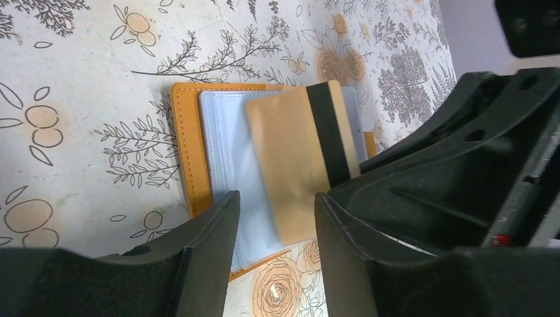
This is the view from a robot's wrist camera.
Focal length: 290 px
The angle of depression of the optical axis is 47°.
